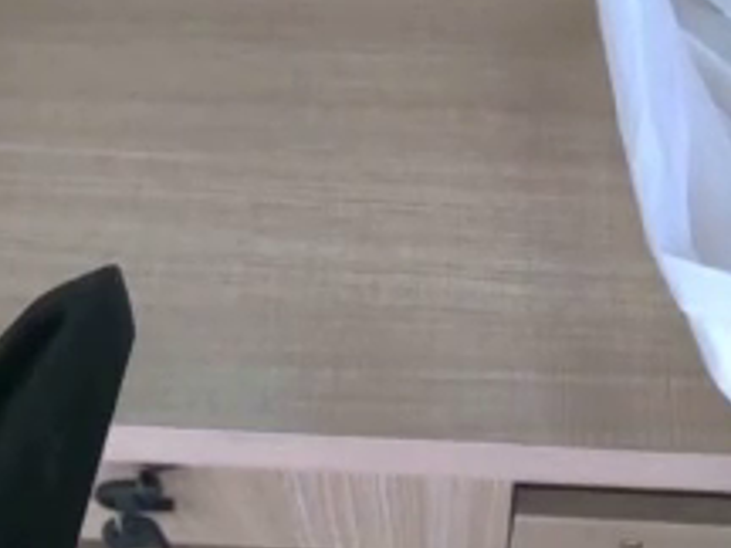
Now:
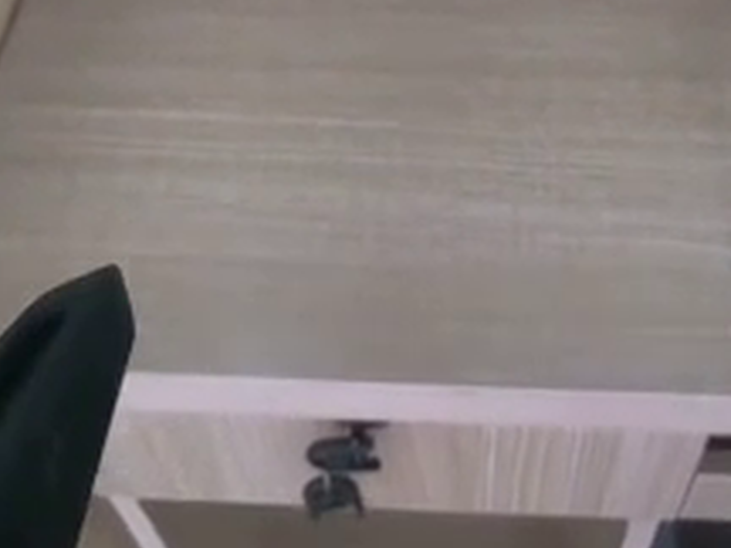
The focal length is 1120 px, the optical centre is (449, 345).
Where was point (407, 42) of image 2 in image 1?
[226, 72]
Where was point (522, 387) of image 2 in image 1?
[294, 431]
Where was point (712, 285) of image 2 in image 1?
[504, 327]
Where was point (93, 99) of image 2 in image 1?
out of view
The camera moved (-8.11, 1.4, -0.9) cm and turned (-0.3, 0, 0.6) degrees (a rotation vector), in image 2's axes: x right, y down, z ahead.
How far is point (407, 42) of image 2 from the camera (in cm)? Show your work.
In image 1: (226, 72)
Lens distortion: small
Corrected for the turn = (226, 72) rotated by (0.3, 0, -0.6) degrees = (223, 68)
Parallax in x = 223 - 407 = -184 px
Pixels from centre = 223 - 449 = -226 px
Depth = (focal length × move right - pixels from centre × move ahead) / parallax = (1120 × (-8.11) - (-226) × (-0.9)) / (-184) = (-9083.2 - 203.4) / (-184) = -9286.6 / (-184) = 50.5 cm
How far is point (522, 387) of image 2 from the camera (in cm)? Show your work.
In image 1: (294, 431)
Lens distortion: small
Corrected for the turn = (294, 431) rotated by (0.3, 0, -0.6) degrees = (295, 427)
Parallax in x = 295 - 522 = -227 px
Pixels from centre = 295 - 449 = -154 px
Depth = (focal length × move right - pixels from centre × move ahead) / parallax = (1120 × (-8.11) - (-154) × (-0.9)) / (-227) = (-9083.2 - 138.6) / (-227) = -9221.8 / (-227) = 40.6 cm
